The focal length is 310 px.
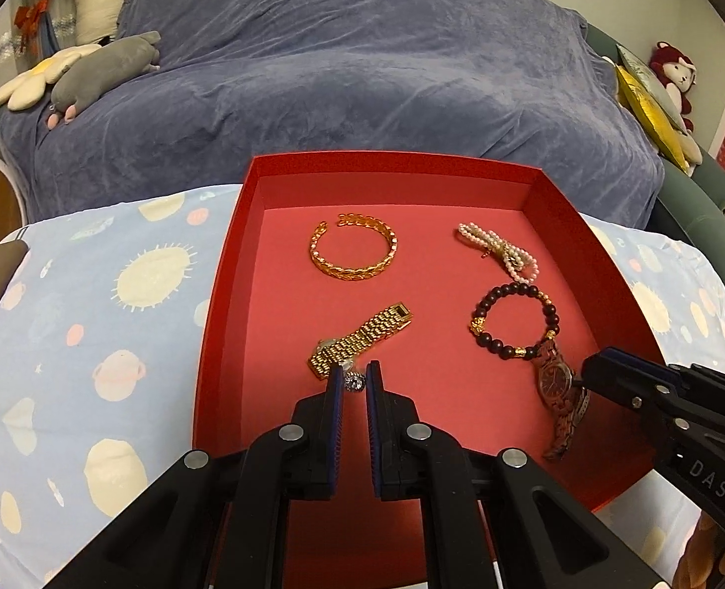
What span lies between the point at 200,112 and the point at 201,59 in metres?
0.407

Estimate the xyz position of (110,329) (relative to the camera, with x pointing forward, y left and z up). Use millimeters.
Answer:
(153, 166, -23)

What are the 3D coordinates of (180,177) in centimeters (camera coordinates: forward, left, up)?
(60.4, 43.1, 28.0)

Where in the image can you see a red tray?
[235, 271]

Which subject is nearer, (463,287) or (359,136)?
(463,287)

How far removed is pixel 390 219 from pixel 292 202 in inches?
3.03

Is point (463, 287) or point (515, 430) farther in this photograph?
point (463, 287)

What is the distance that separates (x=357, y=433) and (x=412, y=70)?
0.752 meters

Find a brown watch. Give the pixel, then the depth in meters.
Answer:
(561,395), 0.139 meters

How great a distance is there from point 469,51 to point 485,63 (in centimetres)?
7.2

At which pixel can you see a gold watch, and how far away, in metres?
[360,341], 0.162 metres

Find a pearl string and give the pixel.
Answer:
(499, 251)

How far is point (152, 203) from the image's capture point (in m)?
0.229

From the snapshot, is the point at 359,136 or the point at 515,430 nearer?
the point at 515,430

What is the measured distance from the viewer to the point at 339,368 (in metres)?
0.118

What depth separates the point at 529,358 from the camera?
0.165m

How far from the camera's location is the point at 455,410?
0.482ft

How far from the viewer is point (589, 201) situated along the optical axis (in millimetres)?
682

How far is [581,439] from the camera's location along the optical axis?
0.435 ft

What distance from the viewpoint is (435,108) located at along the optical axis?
0.561m

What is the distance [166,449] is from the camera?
0.387 feet

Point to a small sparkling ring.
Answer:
(355,381)

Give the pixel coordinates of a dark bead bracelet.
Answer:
(514, 321)
